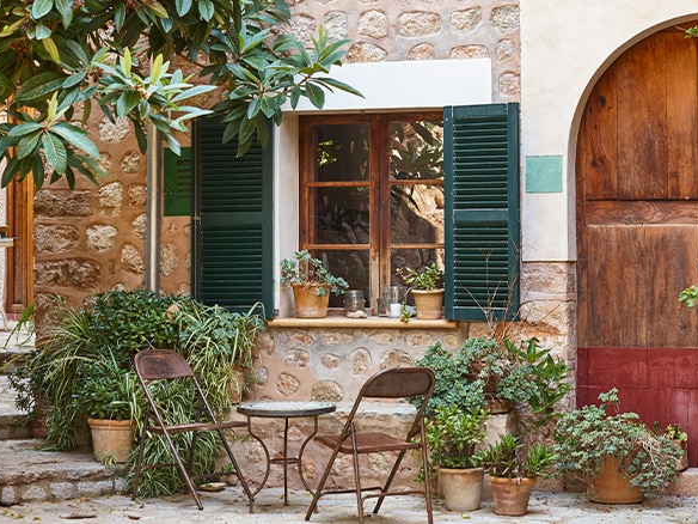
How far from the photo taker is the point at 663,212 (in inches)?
269

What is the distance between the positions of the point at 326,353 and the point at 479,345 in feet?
3.35

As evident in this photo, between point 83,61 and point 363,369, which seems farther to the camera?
point 363,369

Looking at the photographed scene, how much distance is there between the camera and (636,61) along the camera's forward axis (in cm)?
685

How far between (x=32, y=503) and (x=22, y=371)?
106 centimetres

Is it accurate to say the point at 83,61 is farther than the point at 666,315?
No

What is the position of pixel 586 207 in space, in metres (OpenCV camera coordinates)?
(1.40, -0.32, 6.94)

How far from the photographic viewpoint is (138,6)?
18.3ft

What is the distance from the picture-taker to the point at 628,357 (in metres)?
6.88

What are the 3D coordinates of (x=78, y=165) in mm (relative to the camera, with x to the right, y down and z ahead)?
(-1230, -437, 5364)

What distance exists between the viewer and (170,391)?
667cm

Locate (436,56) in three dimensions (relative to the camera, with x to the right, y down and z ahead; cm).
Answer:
(52, -122, 702)

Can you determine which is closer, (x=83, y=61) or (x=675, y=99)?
(x=83, y=61)

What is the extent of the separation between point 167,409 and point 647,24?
3471mm

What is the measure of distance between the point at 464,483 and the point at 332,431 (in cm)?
88

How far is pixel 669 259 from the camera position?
22.4 ft

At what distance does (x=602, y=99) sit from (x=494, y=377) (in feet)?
5.83

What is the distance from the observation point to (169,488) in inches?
260

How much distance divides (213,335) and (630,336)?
2.45 metres

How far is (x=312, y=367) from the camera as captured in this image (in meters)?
7.17

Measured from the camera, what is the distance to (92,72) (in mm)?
5485
